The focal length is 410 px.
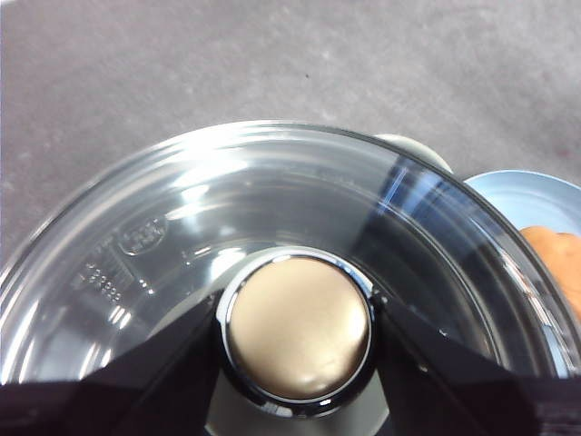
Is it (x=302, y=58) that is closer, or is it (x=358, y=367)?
(x=358, y=367)

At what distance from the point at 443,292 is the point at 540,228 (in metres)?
0.177

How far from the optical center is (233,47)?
0.456 meters

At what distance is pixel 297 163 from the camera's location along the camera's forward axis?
19.1 cm

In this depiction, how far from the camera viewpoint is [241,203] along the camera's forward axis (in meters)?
0.198

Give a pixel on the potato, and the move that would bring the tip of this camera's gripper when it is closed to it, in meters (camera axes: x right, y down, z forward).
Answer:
[559, 259], offset (0.188, 0.002, 0.165)

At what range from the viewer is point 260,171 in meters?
0.192

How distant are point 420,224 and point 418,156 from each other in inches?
1.20

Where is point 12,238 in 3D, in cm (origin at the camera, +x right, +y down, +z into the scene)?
(-22.9, 1.6, 33.3)

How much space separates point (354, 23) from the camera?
49.3 centimetres

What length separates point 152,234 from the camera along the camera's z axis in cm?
19.4

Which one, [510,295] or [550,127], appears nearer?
[510,295]

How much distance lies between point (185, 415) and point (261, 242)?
4.44 inches

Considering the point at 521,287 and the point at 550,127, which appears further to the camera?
the point at 550,127

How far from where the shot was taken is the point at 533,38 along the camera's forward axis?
0.503 m

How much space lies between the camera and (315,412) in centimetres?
10.0

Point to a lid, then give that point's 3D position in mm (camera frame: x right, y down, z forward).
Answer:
(227, 227), at (-34, 4, 202)

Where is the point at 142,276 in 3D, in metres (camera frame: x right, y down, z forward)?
(-0.075, 0.028, 0.199)

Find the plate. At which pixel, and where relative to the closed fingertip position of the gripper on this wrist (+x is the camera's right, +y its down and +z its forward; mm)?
(526, 195), offset (209, -48, 244)

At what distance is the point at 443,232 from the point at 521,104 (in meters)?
0.343
